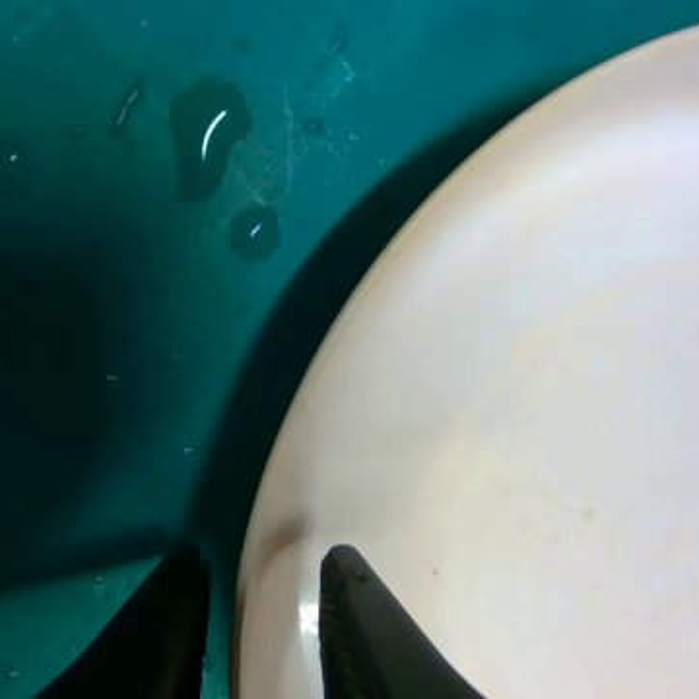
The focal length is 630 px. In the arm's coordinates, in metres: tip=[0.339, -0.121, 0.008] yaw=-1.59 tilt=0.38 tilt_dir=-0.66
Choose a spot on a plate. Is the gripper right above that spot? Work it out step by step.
Plate: pixel (562, 445)
Where the gripper would land: (249, 555)
Offset right in the picture ≈ 0.056 m
Offset up in the picture ≈ 0.015 m
Picture right, in the arm's axes = (cos(yaw), sin(yaw)) = (cos(-1.59), sin(-1.59)) = (-0.019, -1.000)
Picture up, in the arm's axes = (-sin(yaw), cos(yaw)) = (1.000, -0.019)
Move = offset right × picture right + offset up × picture up = 0.056 × (-0.019, -1.000) + 0.015 × (1.000, -0.019) = (0.014, -0.056) m
New position = tip + move = (0.339, -0.121) + (0.014, -0.056) = (0.353, -0.177) m
Length of the move = √(0.014² + (-0.056)²) = 0.058 m
Lined up (within 0.02 m)? 0.058 ≥ 0.02, so no
